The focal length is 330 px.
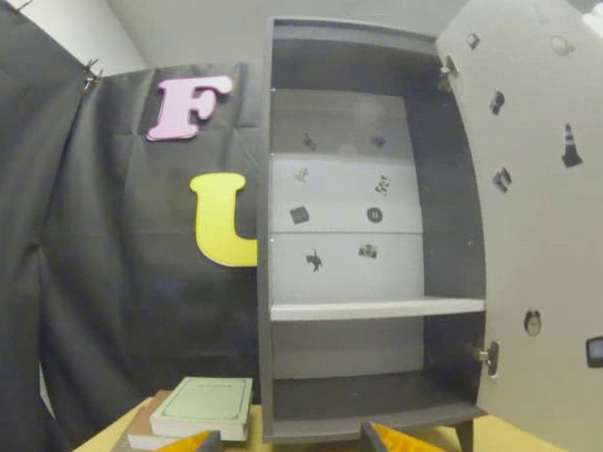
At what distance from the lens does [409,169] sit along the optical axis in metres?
0.83

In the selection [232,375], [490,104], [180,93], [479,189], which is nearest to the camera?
[490,104]

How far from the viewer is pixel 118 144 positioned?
38.67 inches

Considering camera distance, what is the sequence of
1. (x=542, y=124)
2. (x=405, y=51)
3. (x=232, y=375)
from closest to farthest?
(x=542, y=124) → (x=405, y=51) → (x=232, y=375)

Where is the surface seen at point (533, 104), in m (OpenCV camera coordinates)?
(0.329, -0.214, 0.344)

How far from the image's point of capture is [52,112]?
2.760 feet

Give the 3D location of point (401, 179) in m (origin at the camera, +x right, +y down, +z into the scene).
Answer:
(0.260, -0.144, 0.815)

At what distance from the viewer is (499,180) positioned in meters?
0.45

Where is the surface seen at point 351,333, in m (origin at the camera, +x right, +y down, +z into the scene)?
(0.118, 0.279, 0.702)

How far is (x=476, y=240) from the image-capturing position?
0.53 m

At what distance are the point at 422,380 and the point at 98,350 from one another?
89.0 cm

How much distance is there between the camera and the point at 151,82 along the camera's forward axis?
1.10 meters

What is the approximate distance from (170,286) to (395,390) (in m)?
0.67

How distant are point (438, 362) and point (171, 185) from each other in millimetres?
933

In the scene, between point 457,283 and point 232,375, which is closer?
point 457,283

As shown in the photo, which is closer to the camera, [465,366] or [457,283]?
[465,366]

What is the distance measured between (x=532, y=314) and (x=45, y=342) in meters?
1.18

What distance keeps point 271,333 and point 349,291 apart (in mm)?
349

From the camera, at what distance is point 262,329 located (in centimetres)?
40.7

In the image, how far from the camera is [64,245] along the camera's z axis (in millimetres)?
816

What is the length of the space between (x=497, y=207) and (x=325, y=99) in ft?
1.98

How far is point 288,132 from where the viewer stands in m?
0.83

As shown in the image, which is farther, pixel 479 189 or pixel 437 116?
pixel 437 116
